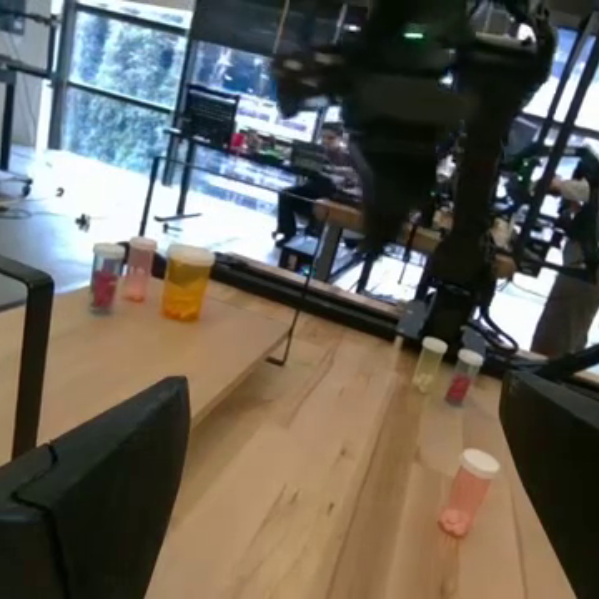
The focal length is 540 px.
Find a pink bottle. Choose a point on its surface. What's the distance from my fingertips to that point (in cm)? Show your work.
Where the fingertips would meet: pixel (344, 399), depth ≈ 11.0 cm
Pink bottle: pixel (480, 466), depth ≈ 38.3 cm
Ahead = object depth − fingertip depth = 38.3 − 11.0 = 27.3 cm
Right of the fingertips ≈ 12.2 cm
Down from the fingertips ≈ 9.6 cm
Total distance = √(ahead² + right² + down²) = √(27.3² + 12.2² + 9.6²) = 31.4 cm
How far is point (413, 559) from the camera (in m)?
0.357
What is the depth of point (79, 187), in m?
3.909
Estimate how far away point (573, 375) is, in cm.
72.8
